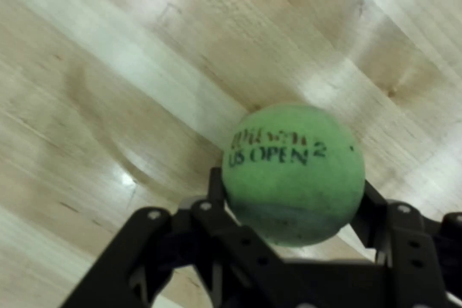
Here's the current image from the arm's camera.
> Say the depth of the tennis ball at [293, 171]. (in centimeters) Reply in plain English.
From the viewpoint of this photo, the tennis ball at [293, 171] is 11 cm away.
> Estimate the tennis ball at [293, 171]'s real width, not how big it looks in the image. (in centimeters) Reply in plain English.
A gripper closing on the tennis ball at [293, 171] needs an opening of about 6 cm.
